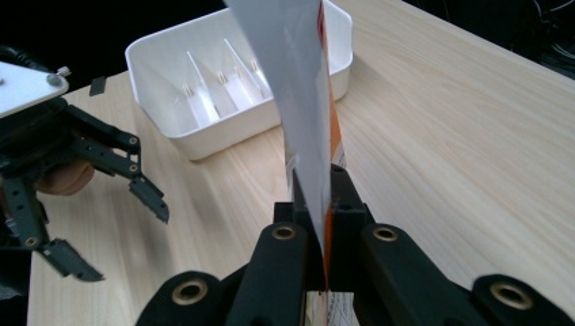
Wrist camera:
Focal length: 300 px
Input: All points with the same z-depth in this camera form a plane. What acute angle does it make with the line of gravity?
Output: 51 degrees.
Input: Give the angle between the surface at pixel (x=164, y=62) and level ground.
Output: 88 degrees.
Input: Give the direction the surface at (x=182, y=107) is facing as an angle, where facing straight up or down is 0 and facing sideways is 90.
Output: 19 degrees.
